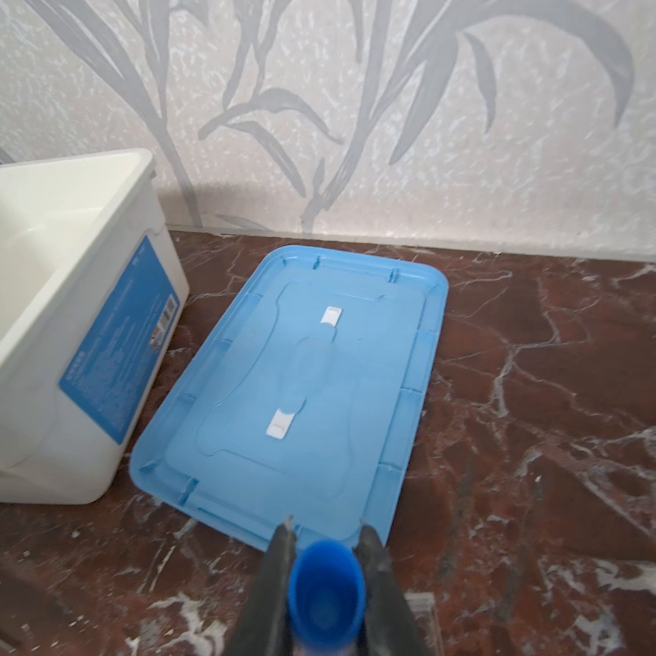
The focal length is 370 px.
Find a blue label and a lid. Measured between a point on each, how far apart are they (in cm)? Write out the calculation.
Blue label: at (112, 363), depth ≈ 34.4 cm
Lid: at (280, 431), depth ≈ 35.4 cm
Difference across the image ≈ 16.7 cm
Depth difference = 35.4 - 34.4 = 1.0 cm
Total distance = sqrt(difference across the image^2 + depth difference^2) = sqrt(16.7^2 + 1.0^2) = 16.7 cm
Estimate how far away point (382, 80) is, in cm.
42.3
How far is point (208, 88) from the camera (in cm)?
48.6
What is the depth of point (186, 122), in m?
0.529
